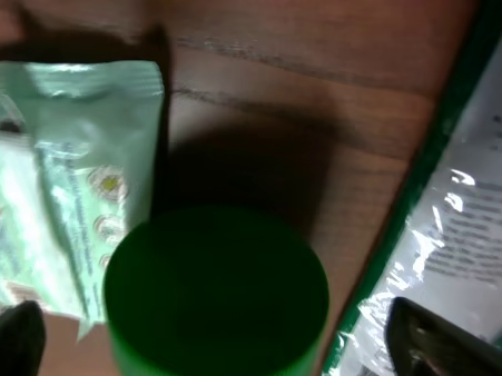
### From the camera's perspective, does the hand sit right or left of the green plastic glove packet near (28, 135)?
right

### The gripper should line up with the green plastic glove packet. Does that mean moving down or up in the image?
up

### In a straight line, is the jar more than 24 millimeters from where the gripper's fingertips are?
nope

